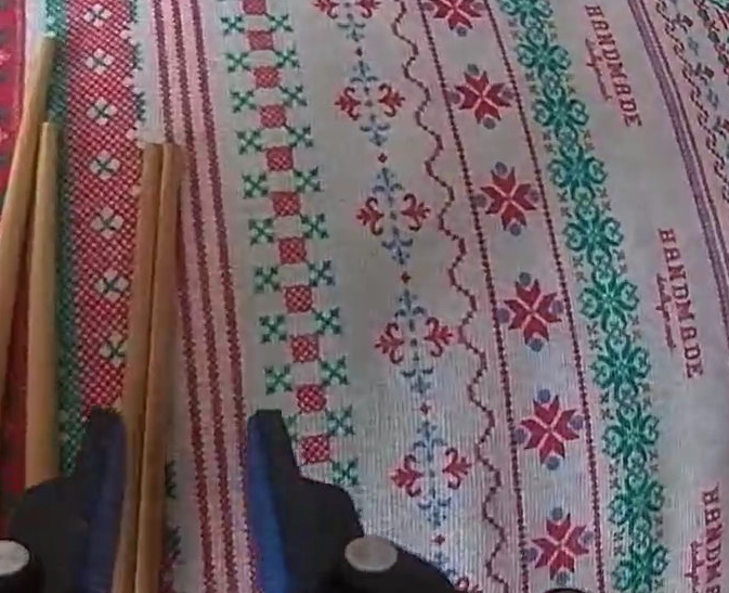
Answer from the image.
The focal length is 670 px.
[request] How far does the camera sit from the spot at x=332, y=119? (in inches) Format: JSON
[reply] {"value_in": 6.2}
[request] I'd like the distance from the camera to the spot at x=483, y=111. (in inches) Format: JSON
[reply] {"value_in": 6.6}
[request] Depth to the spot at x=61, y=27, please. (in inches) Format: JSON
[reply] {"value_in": 5.9}
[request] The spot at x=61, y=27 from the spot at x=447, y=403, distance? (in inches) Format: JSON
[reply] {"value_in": 5.2}
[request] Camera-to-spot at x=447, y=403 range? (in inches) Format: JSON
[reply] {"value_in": 5.9}
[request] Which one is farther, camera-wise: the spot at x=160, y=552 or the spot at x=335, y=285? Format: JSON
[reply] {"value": "spot at x=335, y=285"}
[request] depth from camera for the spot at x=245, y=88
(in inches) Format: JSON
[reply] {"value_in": 6.1}
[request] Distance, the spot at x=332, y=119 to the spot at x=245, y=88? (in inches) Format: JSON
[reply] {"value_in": 0.9}
